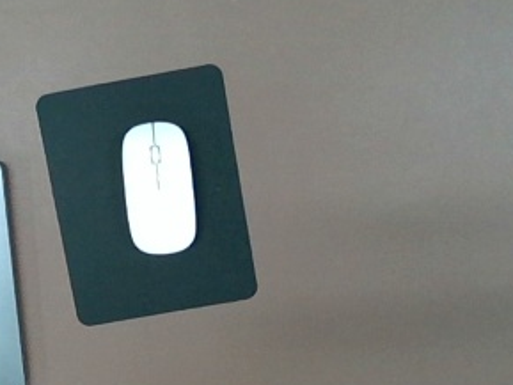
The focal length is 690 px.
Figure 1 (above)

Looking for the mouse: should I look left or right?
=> left
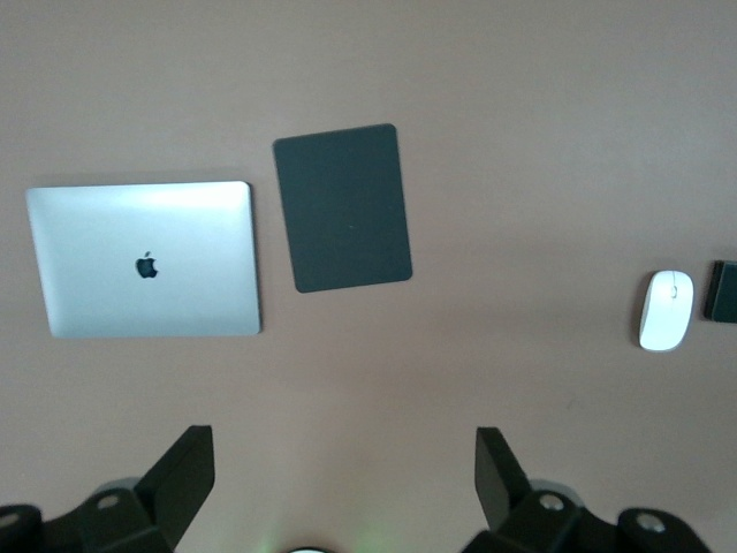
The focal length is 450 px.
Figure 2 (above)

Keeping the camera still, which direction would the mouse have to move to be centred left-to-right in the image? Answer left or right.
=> left
